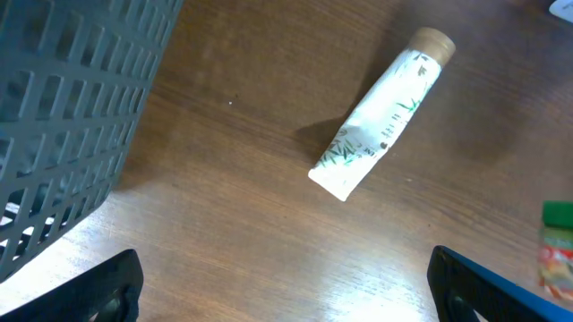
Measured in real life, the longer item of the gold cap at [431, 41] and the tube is the tube.
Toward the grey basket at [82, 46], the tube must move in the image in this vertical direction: up.
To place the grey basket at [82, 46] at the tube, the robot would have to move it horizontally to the right in the image.
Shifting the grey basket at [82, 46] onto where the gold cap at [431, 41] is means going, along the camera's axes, 10.9 inches to the right, 2.2 inches up and 4.9 inches forward.
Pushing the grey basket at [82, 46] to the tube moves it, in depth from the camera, farther
